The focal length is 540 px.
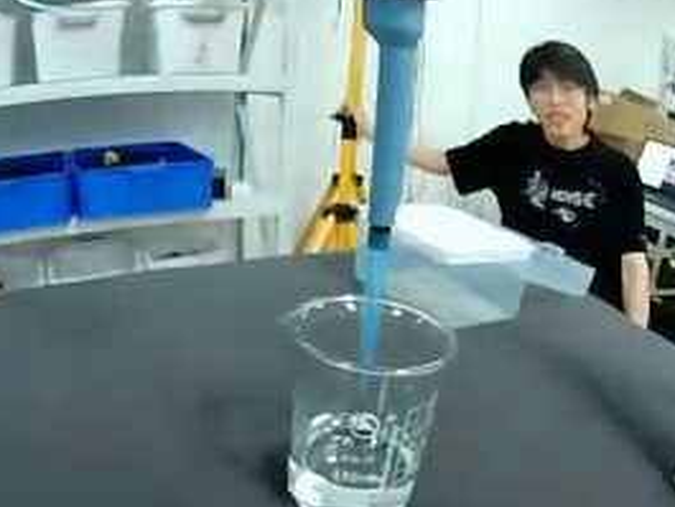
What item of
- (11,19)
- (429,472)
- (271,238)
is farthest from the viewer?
(271,238)

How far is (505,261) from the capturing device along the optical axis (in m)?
0.42

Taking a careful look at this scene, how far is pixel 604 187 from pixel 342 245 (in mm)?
865

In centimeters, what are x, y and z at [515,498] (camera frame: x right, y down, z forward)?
(9.1, 11.3, 23.3)

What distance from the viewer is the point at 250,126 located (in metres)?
2.13

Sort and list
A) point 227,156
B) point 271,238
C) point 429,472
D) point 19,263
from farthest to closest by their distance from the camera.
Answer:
point 227,156
point 271,238
point 19,263
point 429,472

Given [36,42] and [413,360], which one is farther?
[36,42]

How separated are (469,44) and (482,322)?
249.3cm

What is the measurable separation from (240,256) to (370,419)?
2.06 meters

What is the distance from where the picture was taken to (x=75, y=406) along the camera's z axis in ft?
0.87

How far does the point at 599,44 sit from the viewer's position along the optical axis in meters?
3.08

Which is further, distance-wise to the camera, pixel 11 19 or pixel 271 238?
pixel 271 238

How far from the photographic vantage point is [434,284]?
15.92 inches

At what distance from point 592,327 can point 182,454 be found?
37.4 cm

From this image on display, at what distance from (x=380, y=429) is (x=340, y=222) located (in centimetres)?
151.6

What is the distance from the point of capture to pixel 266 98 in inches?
83.65

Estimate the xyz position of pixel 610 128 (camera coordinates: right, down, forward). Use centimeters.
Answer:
(163.6, -81.6, 288.6)

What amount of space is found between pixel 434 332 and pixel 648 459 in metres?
0.18

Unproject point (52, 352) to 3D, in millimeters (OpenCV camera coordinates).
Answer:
(-189, 61, 317)

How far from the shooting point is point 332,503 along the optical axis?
20.3cm

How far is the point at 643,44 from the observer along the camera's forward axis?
332.1 centimetres

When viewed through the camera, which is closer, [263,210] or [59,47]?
[59,47]

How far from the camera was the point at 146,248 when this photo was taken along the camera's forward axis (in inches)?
75.68
